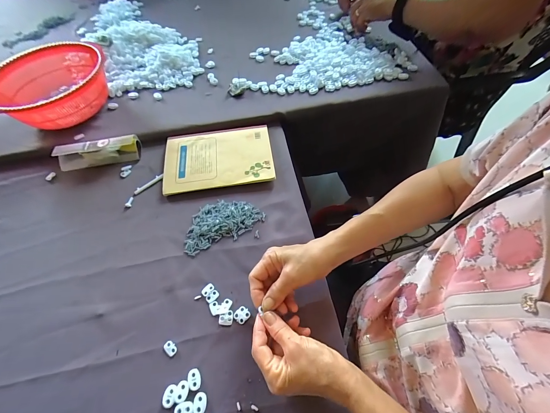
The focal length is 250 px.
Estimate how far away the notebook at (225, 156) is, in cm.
49.3
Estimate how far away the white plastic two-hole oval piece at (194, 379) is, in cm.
31.8
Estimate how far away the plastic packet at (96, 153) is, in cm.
50.4
